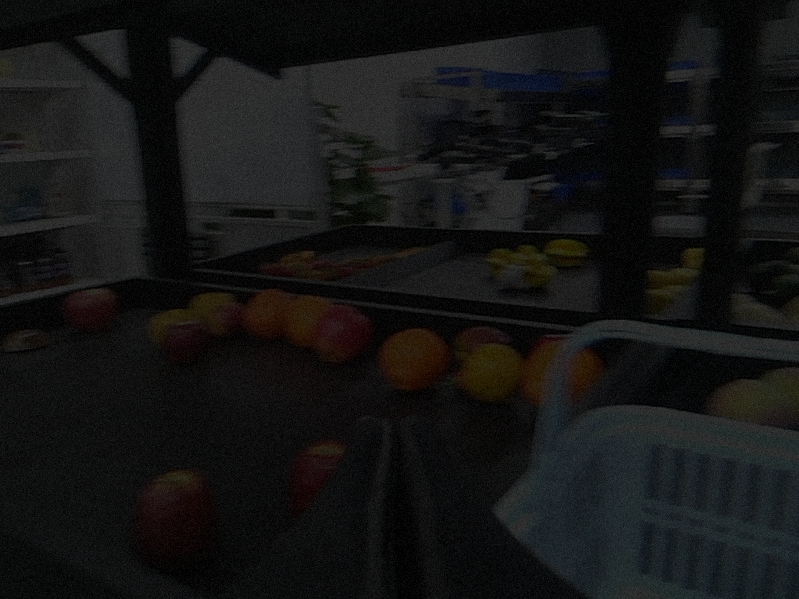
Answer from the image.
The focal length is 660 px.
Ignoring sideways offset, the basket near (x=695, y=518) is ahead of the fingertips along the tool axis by 29.3 cm.
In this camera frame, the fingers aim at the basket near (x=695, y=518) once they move down.
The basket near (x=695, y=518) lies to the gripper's right.
